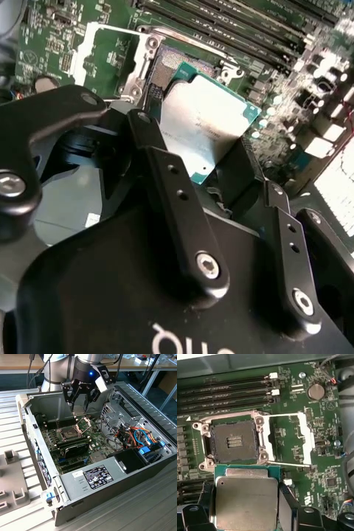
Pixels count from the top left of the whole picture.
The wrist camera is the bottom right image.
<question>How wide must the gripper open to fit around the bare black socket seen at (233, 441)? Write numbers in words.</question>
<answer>fifty-nine millimetres</answer>
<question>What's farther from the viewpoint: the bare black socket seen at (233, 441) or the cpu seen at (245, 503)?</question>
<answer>the bare black socket</answer>
